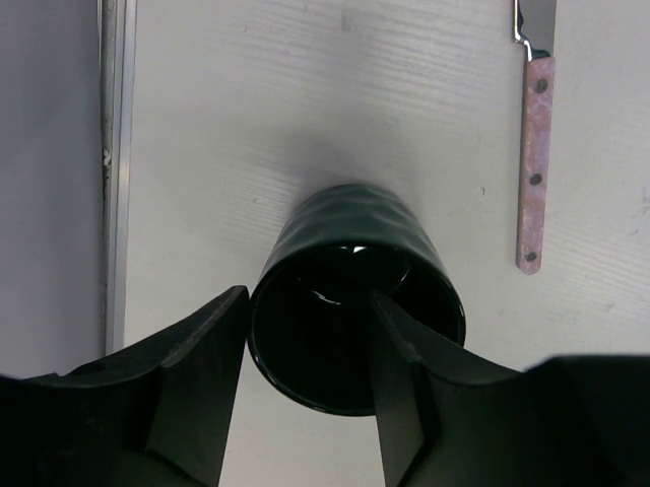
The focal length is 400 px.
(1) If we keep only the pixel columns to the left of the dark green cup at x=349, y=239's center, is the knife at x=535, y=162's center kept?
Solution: no
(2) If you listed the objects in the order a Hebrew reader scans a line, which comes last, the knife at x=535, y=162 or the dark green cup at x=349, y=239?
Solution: the dark green cup
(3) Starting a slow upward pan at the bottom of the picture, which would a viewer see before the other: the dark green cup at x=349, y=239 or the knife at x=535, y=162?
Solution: the dark green cup
